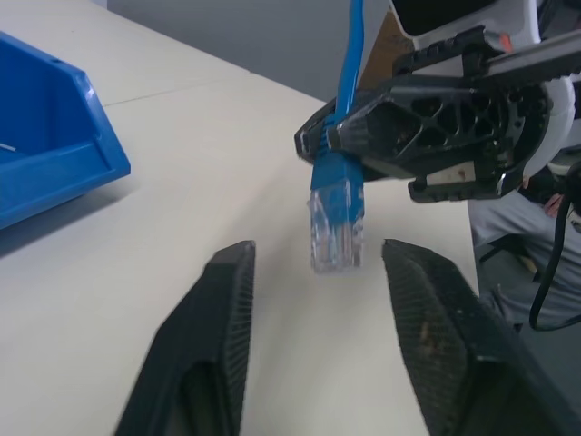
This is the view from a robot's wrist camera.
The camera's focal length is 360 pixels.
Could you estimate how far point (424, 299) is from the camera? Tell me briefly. Estimated at 2.9in.
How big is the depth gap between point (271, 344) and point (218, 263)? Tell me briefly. Depth difference is 4.3in.
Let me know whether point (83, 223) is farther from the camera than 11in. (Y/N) N
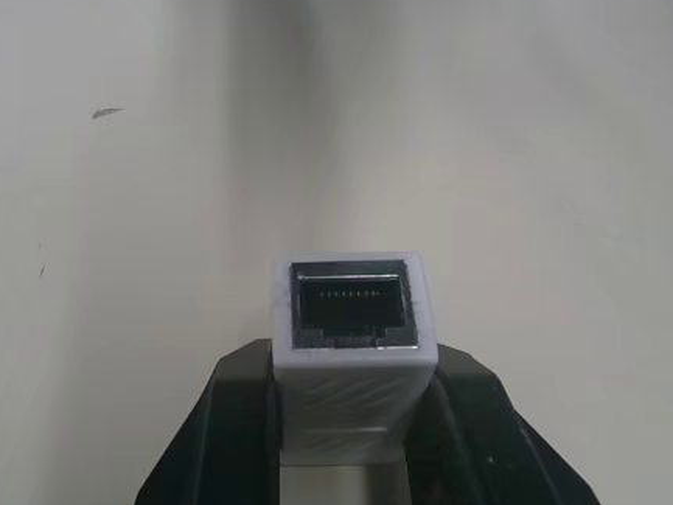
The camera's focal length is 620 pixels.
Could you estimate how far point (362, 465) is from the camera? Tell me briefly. Estimated at 3.8in.
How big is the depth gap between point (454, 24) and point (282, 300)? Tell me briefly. Depth difference is 3.6in.
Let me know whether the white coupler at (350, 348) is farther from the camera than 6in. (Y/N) N
